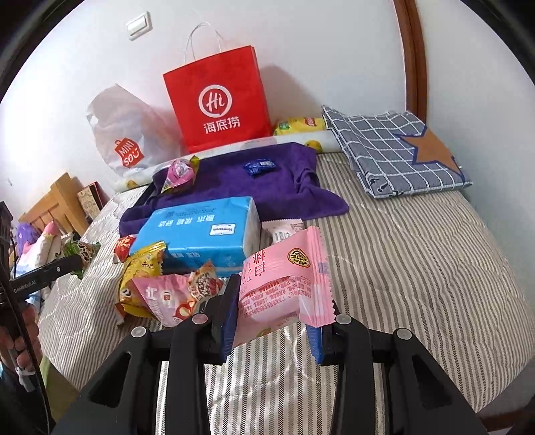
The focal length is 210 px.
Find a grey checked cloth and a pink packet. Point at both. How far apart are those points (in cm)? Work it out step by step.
Grey checked cloth: at (381, 157), depth ≈ 32.8 cm
Pink packet: at (285, 287), depth ≈ 8.4 cm
Difference in the image plane ≈ 25.2 cm
Depth difference = 32.8 - 8.4 = 24.4 cm
Straight-line distance = √(difference in the image plane² + depth difference²) = √(25.2² + 24.4²) = 35.1 cm
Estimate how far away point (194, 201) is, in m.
0.363
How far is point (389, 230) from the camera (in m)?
0.243
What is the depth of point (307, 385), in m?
0.135
